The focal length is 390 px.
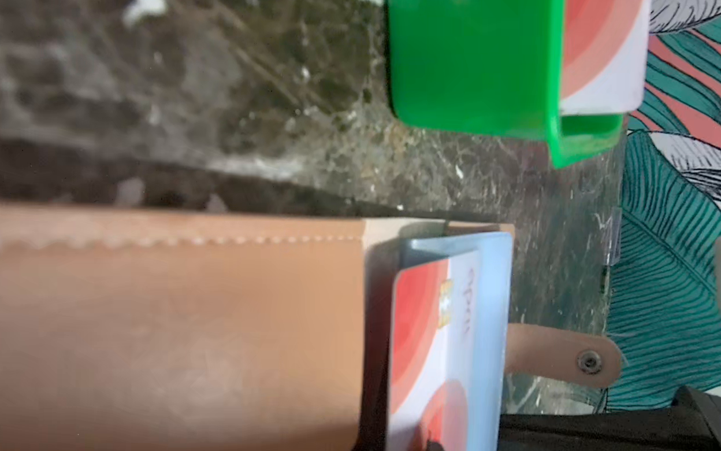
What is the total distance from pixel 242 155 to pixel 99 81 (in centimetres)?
2.0

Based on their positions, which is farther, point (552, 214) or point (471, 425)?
point (552, 214)

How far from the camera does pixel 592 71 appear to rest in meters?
0.09

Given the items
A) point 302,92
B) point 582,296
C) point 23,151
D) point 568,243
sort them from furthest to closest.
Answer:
point 582,296, point 568,243, point 302,92, point 23,151

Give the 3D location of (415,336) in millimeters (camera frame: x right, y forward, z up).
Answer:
(13, 88, -24)

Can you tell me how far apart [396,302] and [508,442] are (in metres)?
0.09

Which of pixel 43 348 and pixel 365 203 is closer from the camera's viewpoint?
pixel 43 348

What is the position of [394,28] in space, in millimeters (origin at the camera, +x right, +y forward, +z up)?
(8, 87, 41)

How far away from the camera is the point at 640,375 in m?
0.52

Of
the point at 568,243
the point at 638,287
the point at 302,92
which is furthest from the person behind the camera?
the point at 638,287

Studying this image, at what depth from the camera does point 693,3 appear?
0.51m

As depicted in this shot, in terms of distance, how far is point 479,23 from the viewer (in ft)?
0.23

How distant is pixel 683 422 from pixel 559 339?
48 millimetres

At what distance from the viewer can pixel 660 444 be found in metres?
0.12

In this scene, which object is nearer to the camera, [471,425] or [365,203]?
[365,203]

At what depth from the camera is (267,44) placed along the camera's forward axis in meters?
0.07

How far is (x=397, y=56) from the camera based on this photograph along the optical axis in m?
0.09

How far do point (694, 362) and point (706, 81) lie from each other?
359 millimetres

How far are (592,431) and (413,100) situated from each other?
12.7 centimetres

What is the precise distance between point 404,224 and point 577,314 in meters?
0.28

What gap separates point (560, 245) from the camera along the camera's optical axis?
242 mm

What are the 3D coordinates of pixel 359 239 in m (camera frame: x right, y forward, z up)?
(0.000, 0.082, -0.003)

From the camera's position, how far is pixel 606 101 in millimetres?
89
